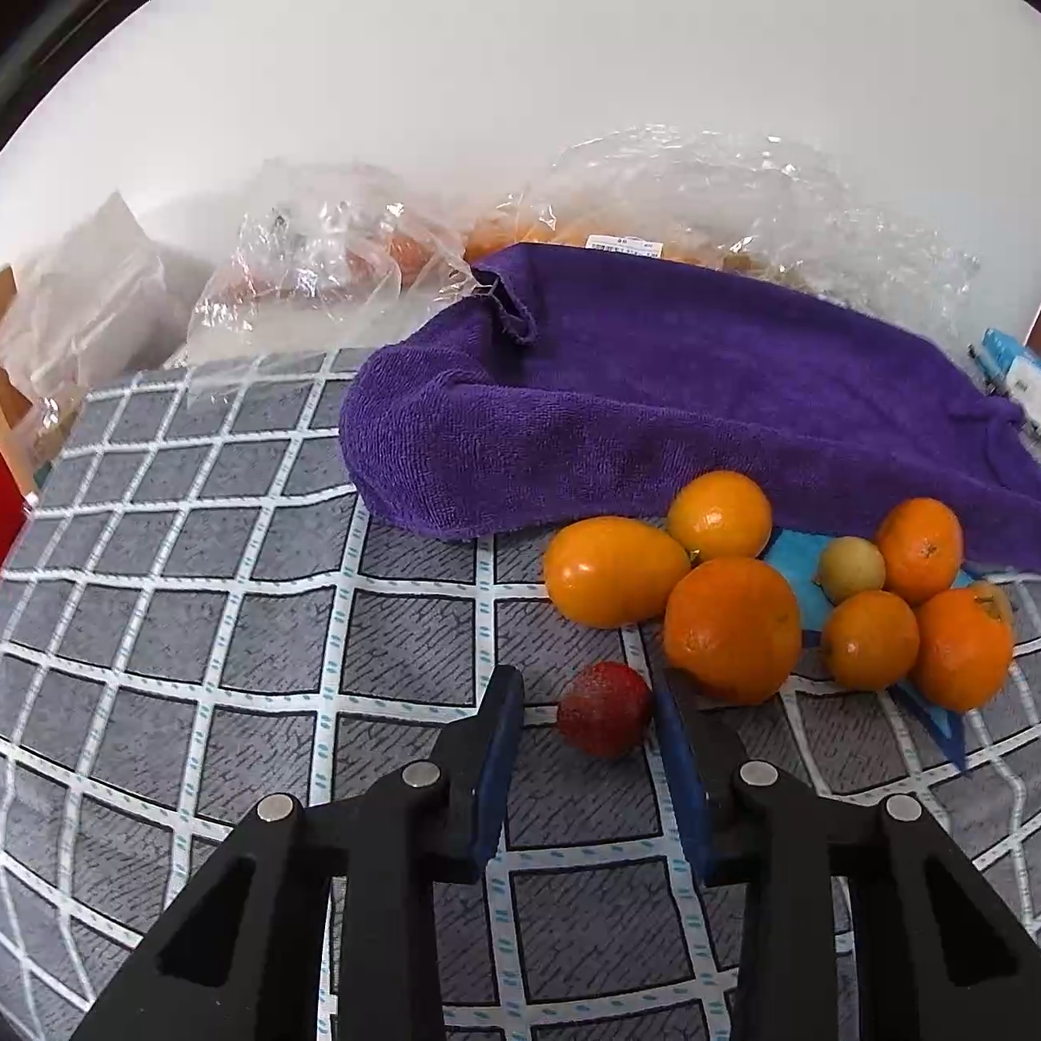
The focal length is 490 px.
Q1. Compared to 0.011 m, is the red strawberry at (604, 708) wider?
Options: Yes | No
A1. Yes

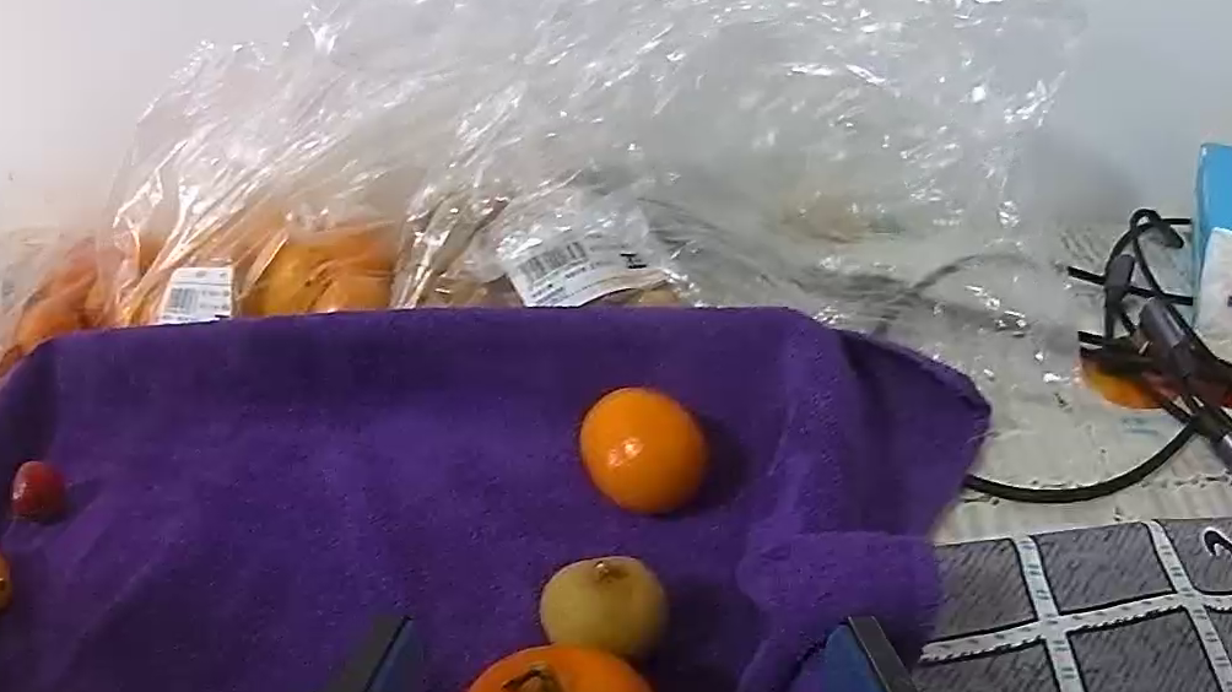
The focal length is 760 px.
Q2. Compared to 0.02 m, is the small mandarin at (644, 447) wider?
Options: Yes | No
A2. Yes

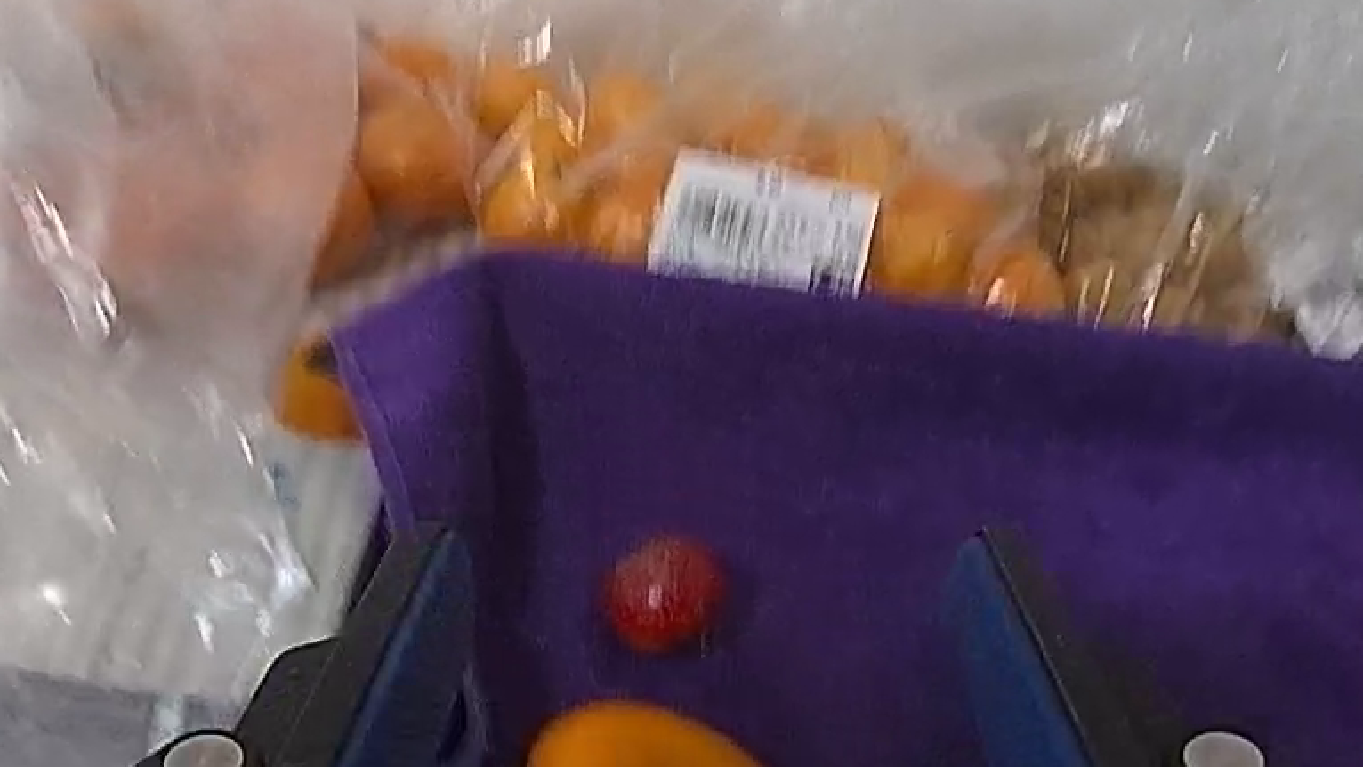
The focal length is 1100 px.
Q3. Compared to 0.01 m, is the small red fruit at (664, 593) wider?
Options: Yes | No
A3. Yes

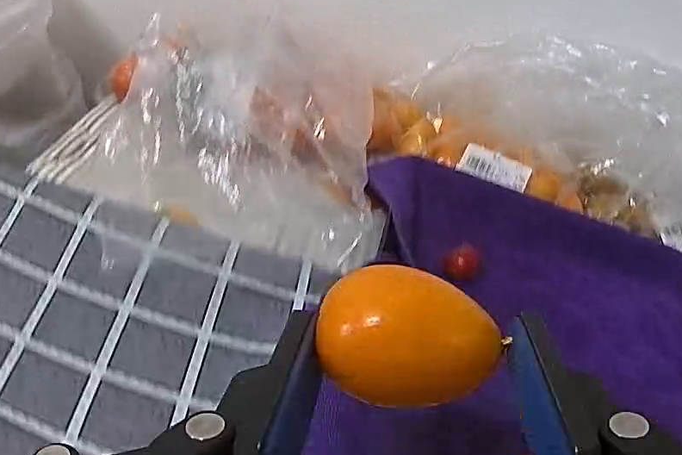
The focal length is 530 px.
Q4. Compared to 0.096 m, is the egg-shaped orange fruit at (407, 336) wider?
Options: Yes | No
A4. No

